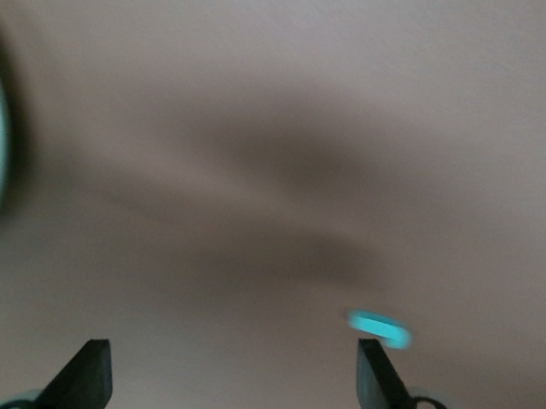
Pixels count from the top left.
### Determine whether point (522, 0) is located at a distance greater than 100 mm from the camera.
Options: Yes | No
Yes

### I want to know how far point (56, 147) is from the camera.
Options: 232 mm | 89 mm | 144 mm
232 mm

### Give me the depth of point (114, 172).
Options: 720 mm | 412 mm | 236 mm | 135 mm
236 mm

